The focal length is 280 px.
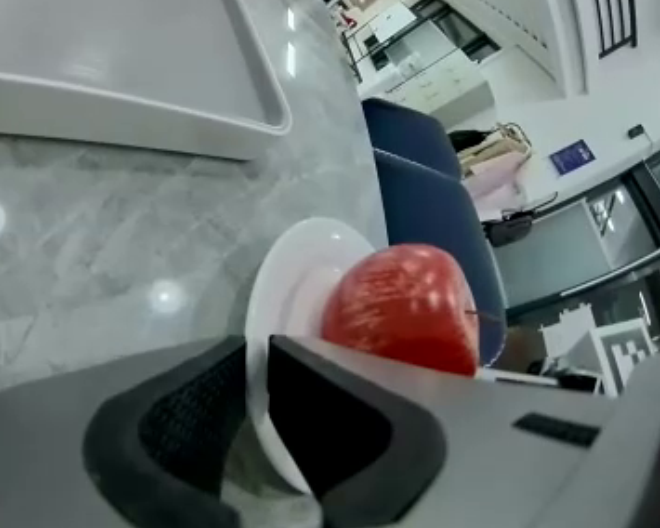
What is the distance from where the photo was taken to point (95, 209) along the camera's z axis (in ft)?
0.27

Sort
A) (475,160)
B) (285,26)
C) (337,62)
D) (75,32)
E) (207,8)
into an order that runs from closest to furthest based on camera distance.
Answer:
1. (75,32)
2. (207,8)
3. (285,26)
4. (337,62)
5. (475,160)

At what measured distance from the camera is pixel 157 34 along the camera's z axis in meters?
0.11

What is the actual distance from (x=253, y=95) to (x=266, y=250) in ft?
0.36

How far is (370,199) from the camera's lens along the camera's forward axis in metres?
0.33

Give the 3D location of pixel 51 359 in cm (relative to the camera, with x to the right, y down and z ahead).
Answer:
(-8.5, 3.7, 6.3)

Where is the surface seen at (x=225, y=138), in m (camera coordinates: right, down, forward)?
(-0.052, -0.064, 0.127)

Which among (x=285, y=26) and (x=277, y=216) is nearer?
(x=277, y=216)

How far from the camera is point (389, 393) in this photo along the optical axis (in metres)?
0.08

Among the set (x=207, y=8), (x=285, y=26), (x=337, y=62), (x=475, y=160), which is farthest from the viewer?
(x=475, y=160)

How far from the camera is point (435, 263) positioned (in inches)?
5.71

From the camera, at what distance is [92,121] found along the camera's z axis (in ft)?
0.23

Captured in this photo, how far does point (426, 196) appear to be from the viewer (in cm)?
43.9

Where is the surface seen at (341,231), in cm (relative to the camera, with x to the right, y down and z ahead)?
(0.7, -1.9, 16.6)

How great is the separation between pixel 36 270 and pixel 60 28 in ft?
0.39

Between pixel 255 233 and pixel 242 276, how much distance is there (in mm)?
29

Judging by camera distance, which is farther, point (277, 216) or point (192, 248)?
point (277, 216)

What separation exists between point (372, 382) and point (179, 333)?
0.08 meters

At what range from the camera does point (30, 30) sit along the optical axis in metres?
0.05

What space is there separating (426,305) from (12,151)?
0.613 feet

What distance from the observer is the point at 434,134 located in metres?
0.74

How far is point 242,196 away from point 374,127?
0.72 metres

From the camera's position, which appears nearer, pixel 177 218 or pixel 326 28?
pixel 177 218
